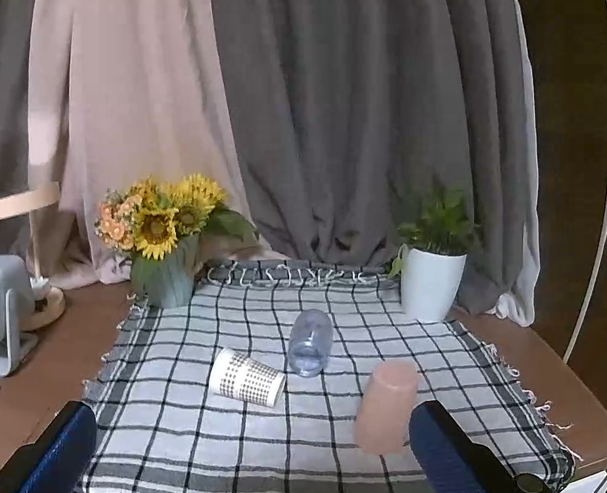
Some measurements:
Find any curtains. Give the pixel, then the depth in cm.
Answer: (257, 80), 76.0 cm
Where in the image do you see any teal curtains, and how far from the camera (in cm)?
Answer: teal curtains not found
